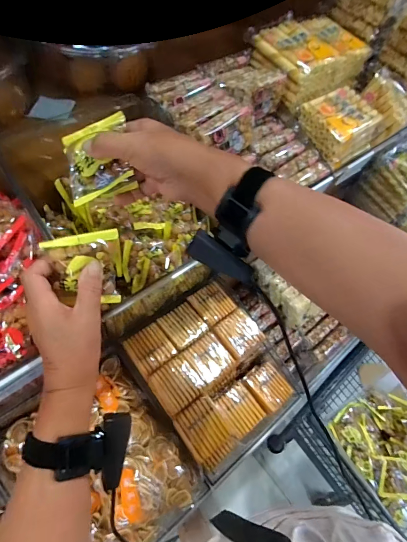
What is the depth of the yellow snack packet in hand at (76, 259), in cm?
34.7
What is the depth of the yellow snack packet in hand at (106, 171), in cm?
34.5
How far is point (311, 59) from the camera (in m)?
0.588
